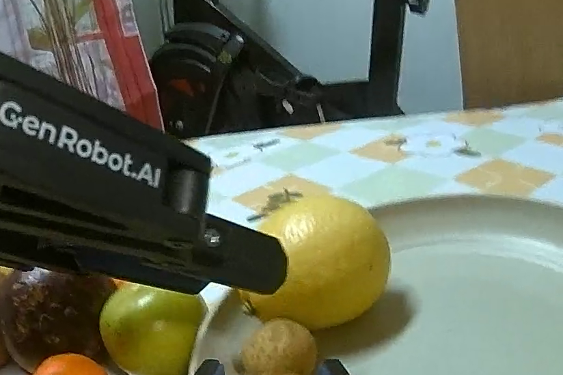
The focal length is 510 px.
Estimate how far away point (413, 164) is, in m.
0.371
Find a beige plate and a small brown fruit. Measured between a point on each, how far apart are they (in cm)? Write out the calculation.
Beige plate: at (544, 301), depth ≈ 20.0 cm
Small brown fruit: at (277, 345), depth ≈ 18.5 cm
Gap across the image ≈ 11.8 cm
Depth gap = 20.0 - 18.5 = 1.5 cm
Straight-line distance = √(gap across the image² + depth gap²) = √(11.8² + 1.5²) = 11.9 cm
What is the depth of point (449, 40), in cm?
111.1
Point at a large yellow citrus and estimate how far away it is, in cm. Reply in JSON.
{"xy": [329, 261], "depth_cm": 19.5}
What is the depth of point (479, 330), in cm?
19.8
